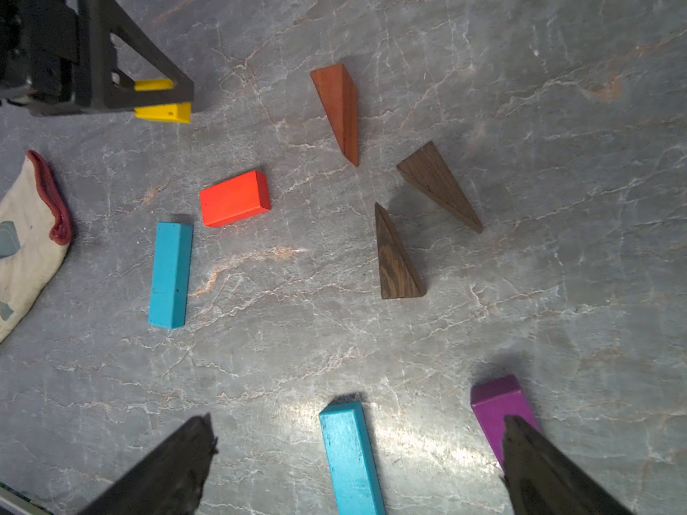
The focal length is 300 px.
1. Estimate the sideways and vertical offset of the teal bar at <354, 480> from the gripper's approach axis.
right by 0.002 meters and down by 0.132 meters
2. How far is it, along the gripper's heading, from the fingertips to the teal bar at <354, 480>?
0.064 meters
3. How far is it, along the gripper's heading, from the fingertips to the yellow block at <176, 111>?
0.205 meters
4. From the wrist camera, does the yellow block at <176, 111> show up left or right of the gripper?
left
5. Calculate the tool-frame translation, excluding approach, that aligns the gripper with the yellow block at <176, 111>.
left by 0.142 meters and up by 0.082 meters
